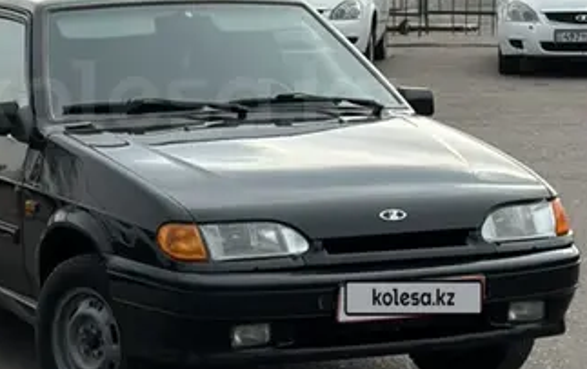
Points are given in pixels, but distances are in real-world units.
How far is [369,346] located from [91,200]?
1.03 metres

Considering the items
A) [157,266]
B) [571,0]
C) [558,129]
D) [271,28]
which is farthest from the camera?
[571,0]

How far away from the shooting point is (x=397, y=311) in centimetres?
594

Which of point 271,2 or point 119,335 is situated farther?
point 271,2

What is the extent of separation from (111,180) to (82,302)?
0.45 meters

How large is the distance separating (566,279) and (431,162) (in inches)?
22.9

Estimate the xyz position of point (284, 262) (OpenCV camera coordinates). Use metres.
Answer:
(-0.03, 0.24, 5.87)

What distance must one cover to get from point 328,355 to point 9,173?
58.7 inches

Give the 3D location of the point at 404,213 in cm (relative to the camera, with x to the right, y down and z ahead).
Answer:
(35, 9, 600)

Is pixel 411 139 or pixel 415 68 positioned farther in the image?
pixel 415 68

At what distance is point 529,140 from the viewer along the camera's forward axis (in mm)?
14622

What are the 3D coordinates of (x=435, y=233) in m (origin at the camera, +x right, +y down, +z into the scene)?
(0.45, 0.15, 6.05)

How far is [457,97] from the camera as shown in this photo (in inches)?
714

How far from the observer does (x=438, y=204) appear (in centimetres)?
608

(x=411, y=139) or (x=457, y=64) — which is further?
(x=457, y=64)

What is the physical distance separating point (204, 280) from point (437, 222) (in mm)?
788

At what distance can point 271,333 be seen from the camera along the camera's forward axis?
5870 mm

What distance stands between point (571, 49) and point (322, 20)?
488 inches

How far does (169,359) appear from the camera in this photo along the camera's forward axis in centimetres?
587

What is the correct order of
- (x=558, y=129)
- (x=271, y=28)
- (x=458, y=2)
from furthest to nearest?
(x=458, y=2)
(x=558, y=129)
(x=271, y=28)

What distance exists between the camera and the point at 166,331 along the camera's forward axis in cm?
585

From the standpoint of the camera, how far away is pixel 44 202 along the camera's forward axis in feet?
21.2

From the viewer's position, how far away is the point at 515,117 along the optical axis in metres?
16.3
